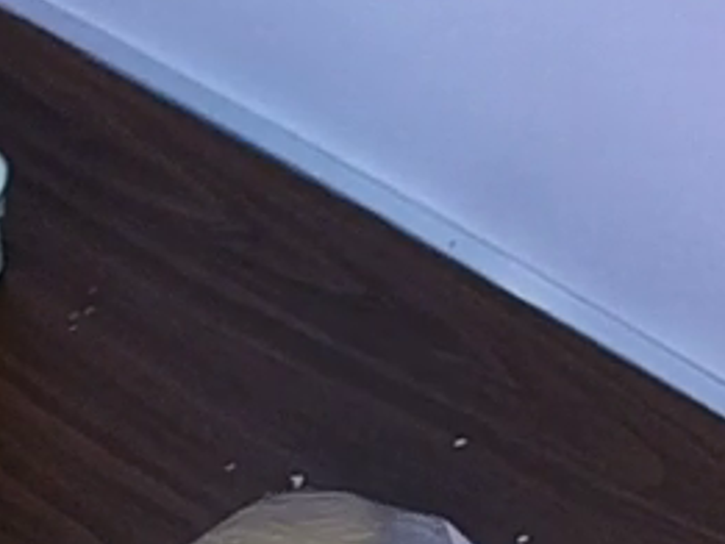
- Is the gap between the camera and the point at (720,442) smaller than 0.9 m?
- yes
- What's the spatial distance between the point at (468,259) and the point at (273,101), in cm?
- The 3D distance between the point at (468,259) and the point at (273,101) comes to 15.1 cm.
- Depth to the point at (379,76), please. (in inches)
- The point at (379,76) is at a depth of 20.1 in.
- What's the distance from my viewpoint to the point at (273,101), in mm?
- The point at (273,101) lies at roughly 563 mm from the camera.
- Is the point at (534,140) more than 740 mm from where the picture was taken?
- no
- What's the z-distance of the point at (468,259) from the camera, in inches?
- The distance from the camera to the point at (468,259) is 21.2 in.
